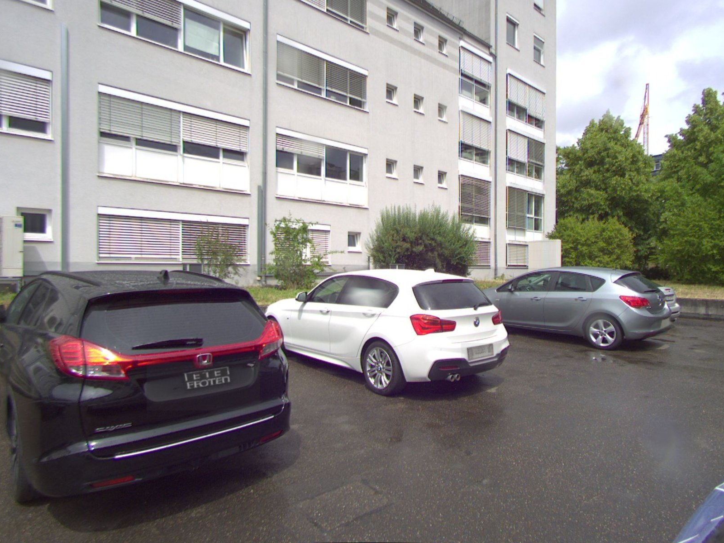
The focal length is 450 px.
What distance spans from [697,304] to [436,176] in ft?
38.2

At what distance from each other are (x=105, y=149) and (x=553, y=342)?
11.9 metres

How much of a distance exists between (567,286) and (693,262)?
14.6m

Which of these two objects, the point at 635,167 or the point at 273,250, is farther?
the point at 635,167

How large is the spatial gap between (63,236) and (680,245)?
2222 centimetres

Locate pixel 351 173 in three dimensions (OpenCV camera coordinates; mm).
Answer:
(-446, -4142, 19560)

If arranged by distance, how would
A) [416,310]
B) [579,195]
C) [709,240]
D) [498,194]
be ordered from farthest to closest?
[579,195] → [498,194] → [709,240] → [416,310]

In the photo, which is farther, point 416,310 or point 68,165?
point 68,165

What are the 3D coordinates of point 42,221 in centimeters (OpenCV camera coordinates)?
(-778, -118, 1106)

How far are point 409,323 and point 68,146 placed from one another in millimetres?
10647

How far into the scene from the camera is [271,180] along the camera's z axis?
1507cm

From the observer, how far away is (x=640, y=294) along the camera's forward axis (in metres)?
7.96

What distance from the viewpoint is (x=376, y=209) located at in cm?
1821

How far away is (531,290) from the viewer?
31.1 feet

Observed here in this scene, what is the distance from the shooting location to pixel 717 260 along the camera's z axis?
18.1 meters

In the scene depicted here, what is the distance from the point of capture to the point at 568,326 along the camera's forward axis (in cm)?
876

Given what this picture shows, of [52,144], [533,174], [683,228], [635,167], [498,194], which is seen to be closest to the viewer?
[52,144]

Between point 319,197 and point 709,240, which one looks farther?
point 709,240

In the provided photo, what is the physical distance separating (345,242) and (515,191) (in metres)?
13.0

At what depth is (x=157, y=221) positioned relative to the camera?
41.9ft

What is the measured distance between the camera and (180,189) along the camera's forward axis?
516 inches

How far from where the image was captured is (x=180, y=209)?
1313 centimetres

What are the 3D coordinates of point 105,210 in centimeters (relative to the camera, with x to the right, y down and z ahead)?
(-672, -155, 1189)
